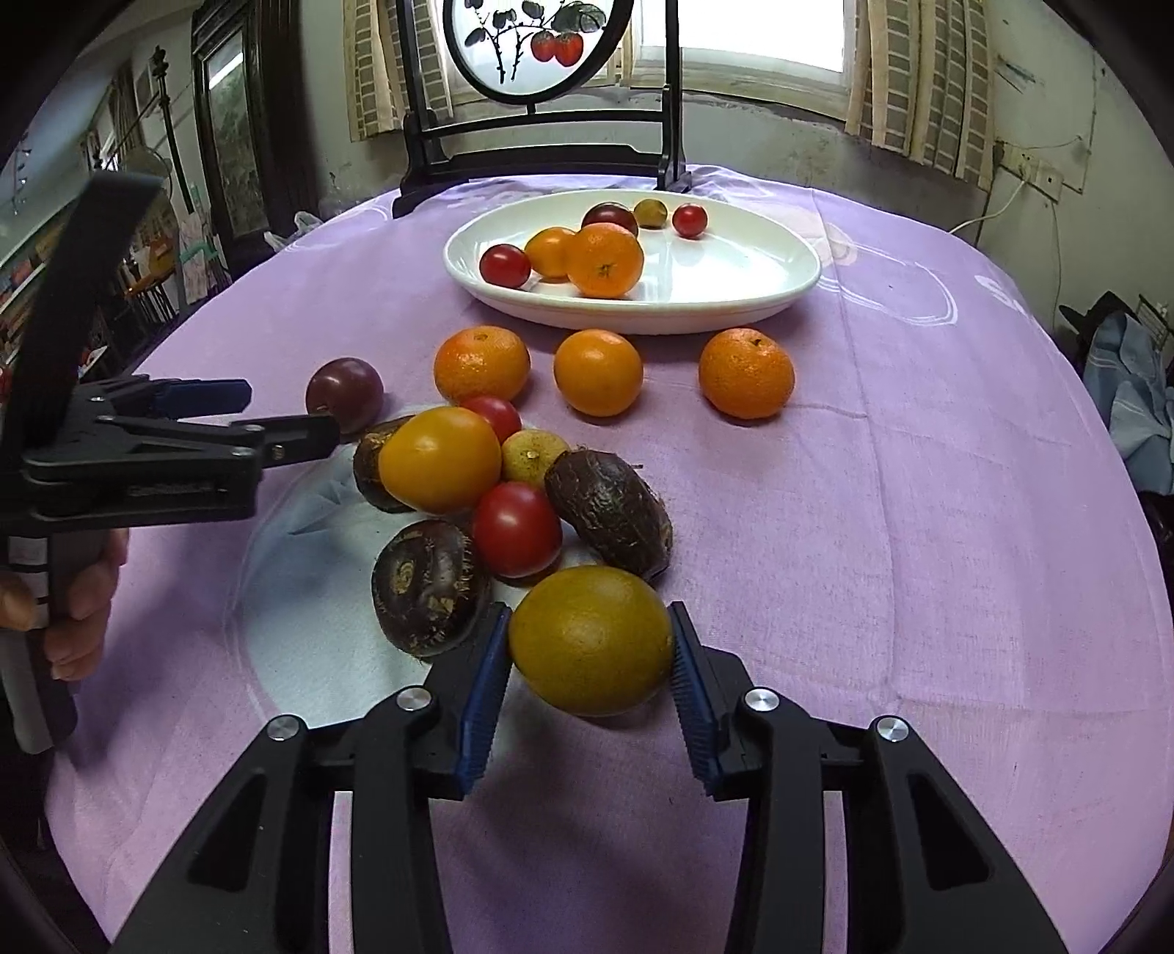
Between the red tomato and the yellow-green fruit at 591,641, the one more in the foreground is the yellow-green fruit.
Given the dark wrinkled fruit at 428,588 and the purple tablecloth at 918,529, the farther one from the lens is the purple tablecloth.
